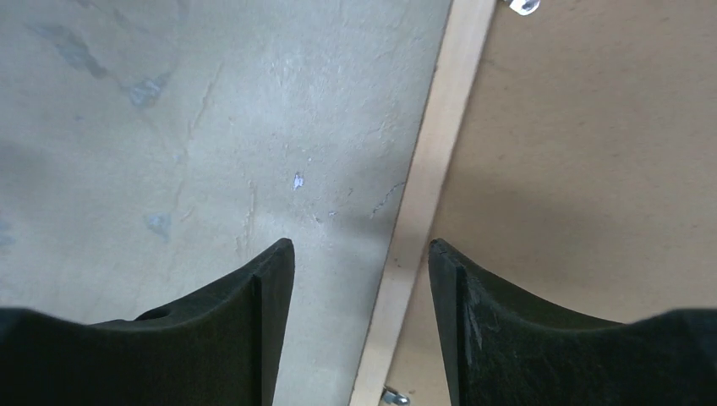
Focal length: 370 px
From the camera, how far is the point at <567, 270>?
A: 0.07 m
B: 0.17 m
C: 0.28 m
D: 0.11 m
B
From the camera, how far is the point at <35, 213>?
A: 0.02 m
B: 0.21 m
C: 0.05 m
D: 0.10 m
B
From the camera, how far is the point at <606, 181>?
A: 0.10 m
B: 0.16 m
B
